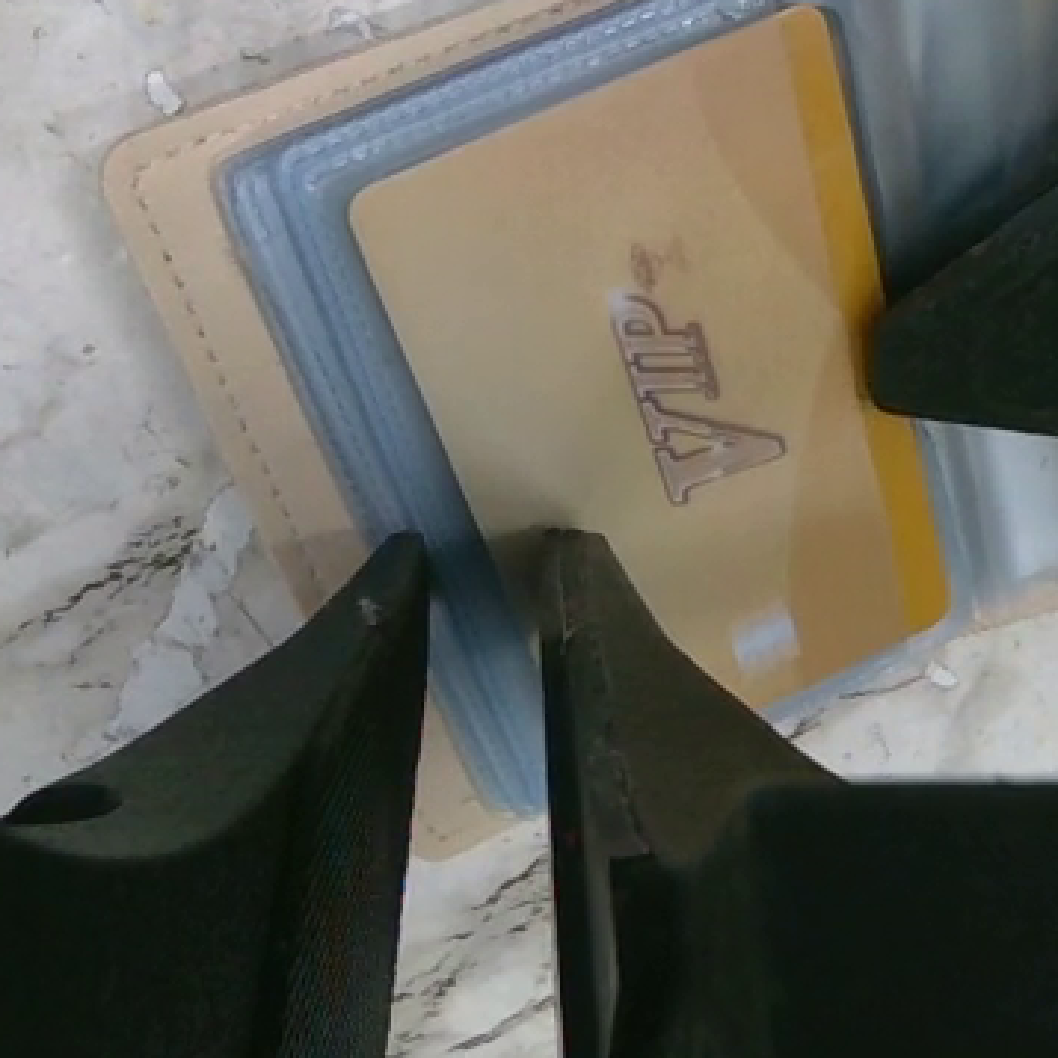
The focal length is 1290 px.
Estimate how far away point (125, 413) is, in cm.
14.5
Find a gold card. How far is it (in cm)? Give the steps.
Position in the image: (617, 256)
Edge pixels: (464, 484), (873, 317)
Apparent span = √((873 - 464)² + (484 - 317)²) = 442 px
Actual span ≈ 5.2 cm
Depth = focal length × actual span / apparent span = 1290 × 5.2 / 442 = 15.2 cm
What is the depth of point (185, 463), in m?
0.15
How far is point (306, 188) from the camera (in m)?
0.14
